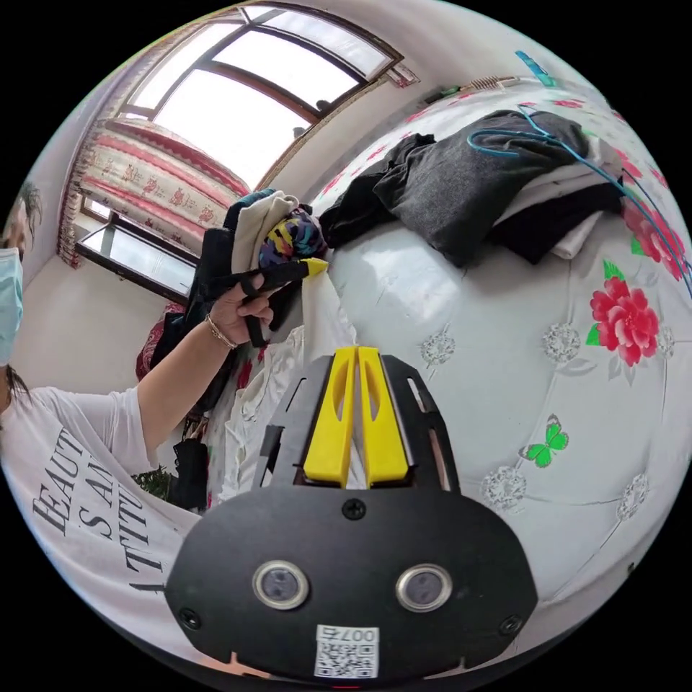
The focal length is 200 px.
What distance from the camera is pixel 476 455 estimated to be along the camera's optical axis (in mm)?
128

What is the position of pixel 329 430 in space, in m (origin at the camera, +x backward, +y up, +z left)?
(-0.073, -0.029, 0.005)

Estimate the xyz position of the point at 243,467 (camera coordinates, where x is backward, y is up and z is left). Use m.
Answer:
(-0.410, -0.278, 0.242)

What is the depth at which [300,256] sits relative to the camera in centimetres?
49.6

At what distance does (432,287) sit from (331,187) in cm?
128.0

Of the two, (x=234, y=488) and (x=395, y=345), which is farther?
(x=234, y=488)

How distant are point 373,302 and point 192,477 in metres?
0.983

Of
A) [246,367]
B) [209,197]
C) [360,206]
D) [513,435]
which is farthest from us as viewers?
[209,197]

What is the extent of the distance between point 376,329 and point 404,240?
170 mm

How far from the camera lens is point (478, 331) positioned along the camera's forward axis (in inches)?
6.55

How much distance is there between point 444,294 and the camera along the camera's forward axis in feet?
0.688

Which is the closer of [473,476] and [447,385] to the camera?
[473,476]

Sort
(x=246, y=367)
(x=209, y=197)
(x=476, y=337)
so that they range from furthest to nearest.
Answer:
1. (x=209, y=197)
2. (x=246, y=367)
3. (x=476, y=337)

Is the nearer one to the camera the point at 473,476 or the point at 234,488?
the point at 473,476

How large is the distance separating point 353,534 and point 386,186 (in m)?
0.425

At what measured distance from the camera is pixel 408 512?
0.140ft

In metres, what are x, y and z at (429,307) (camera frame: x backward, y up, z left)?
(-0.218, 0.052, -0.100)

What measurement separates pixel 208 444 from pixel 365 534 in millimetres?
1085

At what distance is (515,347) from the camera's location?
0.445 feet

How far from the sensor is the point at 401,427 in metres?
0.072

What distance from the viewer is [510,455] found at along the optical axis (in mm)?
109

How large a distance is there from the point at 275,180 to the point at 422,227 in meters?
1.793

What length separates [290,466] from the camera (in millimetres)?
61
